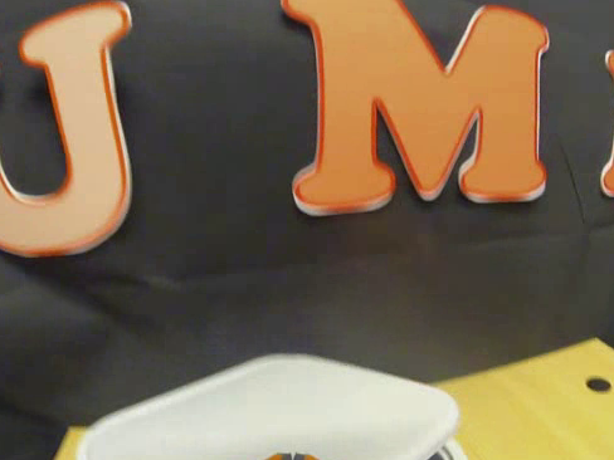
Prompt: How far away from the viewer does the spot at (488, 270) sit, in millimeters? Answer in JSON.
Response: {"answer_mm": 558}

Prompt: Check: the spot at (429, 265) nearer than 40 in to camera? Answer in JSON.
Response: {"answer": true}

